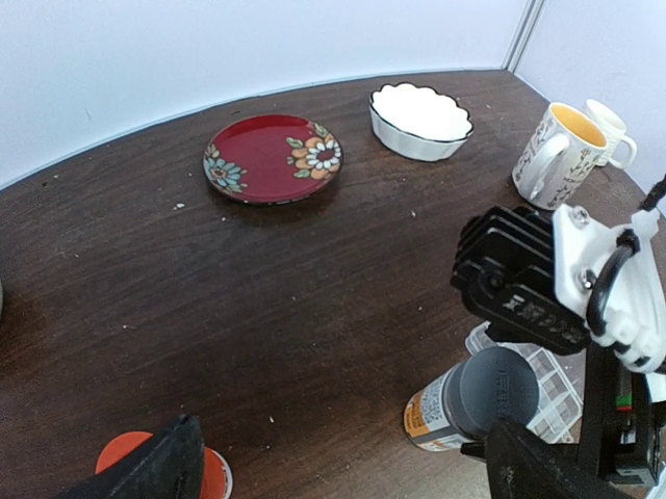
Determine the distance from pixel (186, 46) to pixel (204, 107). Measure in inches. 3.8
Determine the distance from pixel (245, 84) to pixel (174, 167). Measure in inches. 7.6
Determine the distance from pixel (227, 318) to pixel (597, 269). Measure in inches. 10.6
Less than 40 in between the lens and pixel (245, 84)? Return a boolean. true
What's the range from the camera to pixel (597, 269) in inches? 3.2
I want to know how far pixel (174, 167) is from the camera. Measure in inches. 14.8
